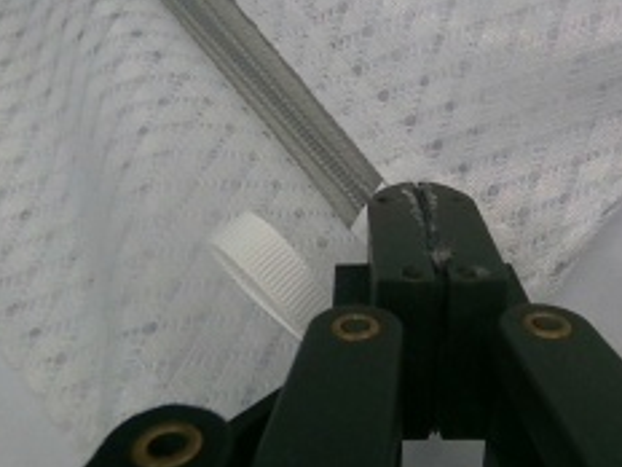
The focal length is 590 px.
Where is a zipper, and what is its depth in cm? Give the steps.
Pixel: (215, 22)
Opposite edges: (212, 59), (254, 25)
Size in the image = sqrt((254 - 212)^2 + (59 - 25)^2) = 54 px
Physical size ≈ 1.2 cm
Distance from the camera = focal length * physical size / size in the image = 590 * 1.2 / 54 = 13.1 cm
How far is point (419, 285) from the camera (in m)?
0.074
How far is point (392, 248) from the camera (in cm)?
8.1
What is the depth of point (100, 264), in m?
0.122
